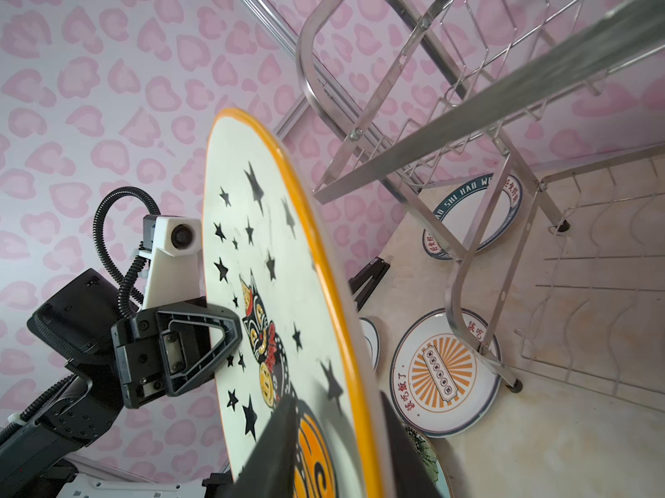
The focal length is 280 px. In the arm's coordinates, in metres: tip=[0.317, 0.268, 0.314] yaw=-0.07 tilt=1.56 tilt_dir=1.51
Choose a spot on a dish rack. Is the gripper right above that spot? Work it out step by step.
Dish rack: at (483, 101)
Spot straight below the gripper: (326, 410)
Gap right in the image: about 0.100 m
Gap up in the image: about 0.043 m
Image right, in the arm's axes = (cos(yaw), sin(yaw)) = (cos(-0.07), sin(-0.07)) = (0.998, -0.070)
Image up, in the arm's axes = (-sin(yaw), cos(yaw)) = (0.070, 0.998)
Move = gap right * image right + gap up * image up = 0.100 * (0.998, -0.070) + 0.043 * (0.070, 0.998) = (0.103, 0.036) m
Goal = tip + move = (0.317, 0.268) + (0.103, 0.036) = (0.420, 0.304) m
Distance to move = sqrt(0.103^2 + 0.036^2) = 0.109 m
Lined up (within 0.02 m)? 0.109 >= 0.02, so no
